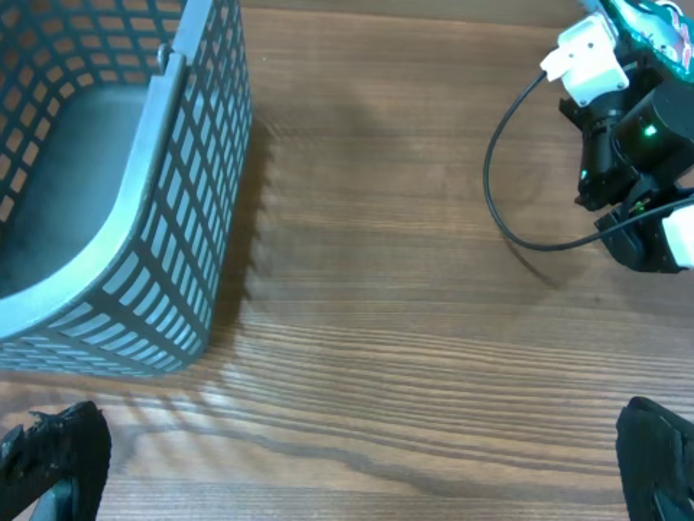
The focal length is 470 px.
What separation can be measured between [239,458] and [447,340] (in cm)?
23.0

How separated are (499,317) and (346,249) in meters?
0.182

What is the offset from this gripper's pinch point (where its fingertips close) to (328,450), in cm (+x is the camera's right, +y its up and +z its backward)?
(-2.1, -14.3, -34.1)

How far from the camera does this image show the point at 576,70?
1.419 feet

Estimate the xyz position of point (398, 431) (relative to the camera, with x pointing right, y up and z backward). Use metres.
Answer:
(0.049, -0.162, -0.442)

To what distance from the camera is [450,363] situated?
468 millimetres

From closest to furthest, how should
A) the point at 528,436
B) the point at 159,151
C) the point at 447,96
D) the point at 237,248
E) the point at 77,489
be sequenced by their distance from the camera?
the point at 77,489 → the point at 159,151 → the point at 528,436 → the point at 237,248 → the point at 447,96

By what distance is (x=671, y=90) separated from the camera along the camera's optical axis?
36.2 cm

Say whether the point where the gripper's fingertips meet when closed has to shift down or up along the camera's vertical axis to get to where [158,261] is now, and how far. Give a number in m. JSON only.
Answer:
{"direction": "up", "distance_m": 0.033}

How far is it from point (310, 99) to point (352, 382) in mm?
381

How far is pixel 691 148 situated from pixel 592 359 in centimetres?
22.4

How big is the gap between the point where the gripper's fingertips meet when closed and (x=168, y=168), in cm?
24.0

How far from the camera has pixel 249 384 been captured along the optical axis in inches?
18.33

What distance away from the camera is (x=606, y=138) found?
0.423 metres

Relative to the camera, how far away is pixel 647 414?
81 mm

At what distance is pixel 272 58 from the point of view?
2.195 feet

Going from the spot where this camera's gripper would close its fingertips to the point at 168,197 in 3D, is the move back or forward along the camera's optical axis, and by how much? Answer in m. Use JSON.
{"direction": "forward", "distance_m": 0.204}

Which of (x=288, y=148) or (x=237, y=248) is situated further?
(x=288, y=148)

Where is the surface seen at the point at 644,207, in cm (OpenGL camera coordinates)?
(26.3, 4.7, -39.9)

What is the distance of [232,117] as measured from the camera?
1.452ft

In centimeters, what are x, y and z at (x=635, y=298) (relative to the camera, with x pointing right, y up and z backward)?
(31.7, -4.2, -49.4)

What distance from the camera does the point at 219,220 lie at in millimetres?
441

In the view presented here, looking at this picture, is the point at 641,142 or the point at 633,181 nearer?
the point at 641,142

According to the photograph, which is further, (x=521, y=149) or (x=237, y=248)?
(x=521, y=149)

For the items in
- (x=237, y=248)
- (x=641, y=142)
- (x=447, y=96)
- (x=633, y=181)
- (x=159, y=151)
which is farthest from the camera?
(x=447, y=96)

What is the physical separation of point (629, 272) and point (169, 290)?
0.475 m

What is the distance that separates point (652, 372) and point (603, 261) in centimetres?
12.9
